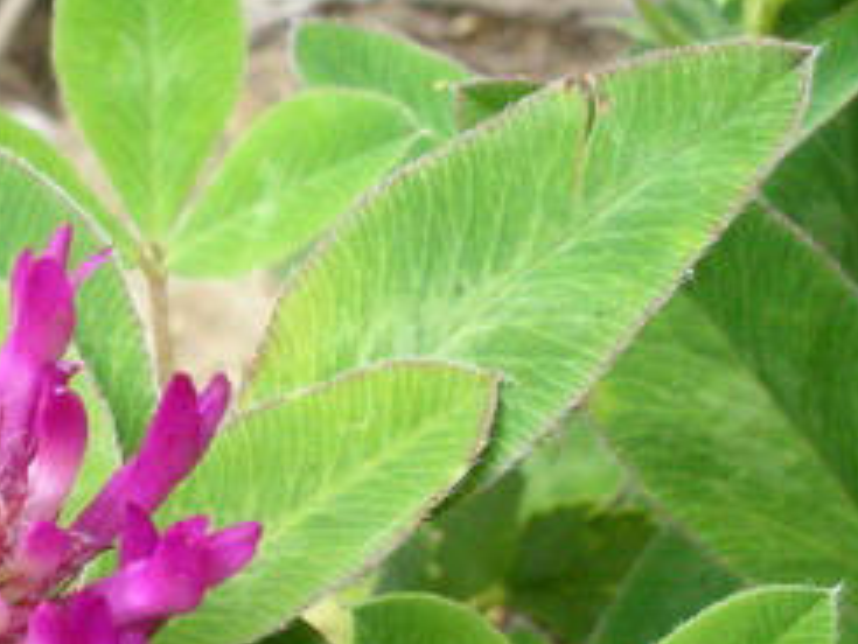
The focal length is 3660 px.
**Determine the distance from the point at (404, 302) to the serrated leaf at pixel (544, 232). [centimetres]**
0.9

**Work out how far the point at (295, 183) is from the point at (674, 463). [centimetres]**
3.2

**What depth would a depth sensor at the camera report for the point at (674, 463)? [centimetres]**
22.3

**Going by depth from the camera, is the serrated leaf at pixel (544, 232) the nearer one relative to the point at (295, 183)? Return a boolean.**
True

**Quick one: depth of the point at (471, 267)? [centimetres]**
20.7

**Depth estimate for the point at (404, 302), please. [centimetres]**
20.9

